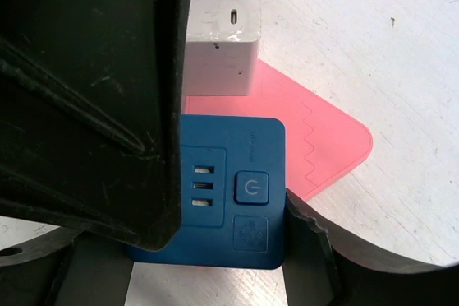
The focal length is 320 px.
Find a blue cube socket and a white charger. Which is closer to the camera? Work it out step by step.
Blue cube socket: at (232, 155), depth ≈ 12.6 cm
White charger: at (223, 32), depth ≈ 15.0 cm
Compare the depths: 12.6 < 15.0
Closer to the camera: blue cube socket
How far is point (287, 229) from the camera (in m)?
0.12
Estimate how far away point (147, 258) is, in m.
0.12
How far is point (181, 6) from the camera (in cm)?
6.1
